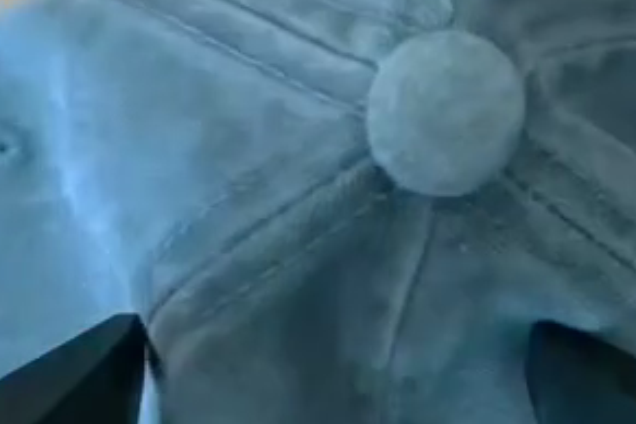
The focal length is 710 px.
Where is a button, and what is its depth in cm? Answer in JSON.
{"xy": [449, 112], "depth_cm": 9.5}
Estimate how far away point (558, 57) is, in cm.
10.0
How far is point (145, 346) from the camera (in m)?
0.10
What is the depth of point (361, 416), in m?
0.11
